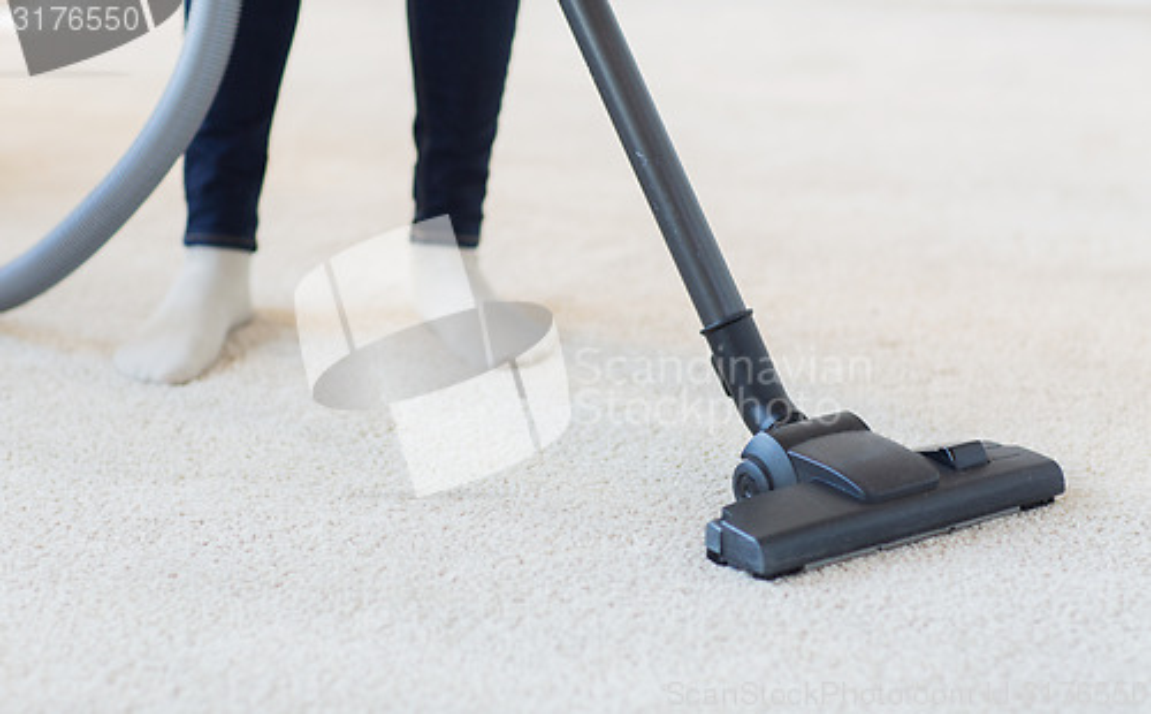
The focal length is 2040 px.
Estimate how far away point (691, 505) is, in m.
1.672
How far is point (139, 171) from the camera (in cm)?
184.0
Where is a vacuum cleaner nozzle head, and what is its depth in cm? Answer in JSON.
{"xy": [864, 496], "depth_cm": 154.9}
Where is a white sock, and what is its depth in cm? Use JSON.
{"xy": [192, 318], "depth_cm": 195.9}
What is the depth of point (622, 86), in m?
1.677
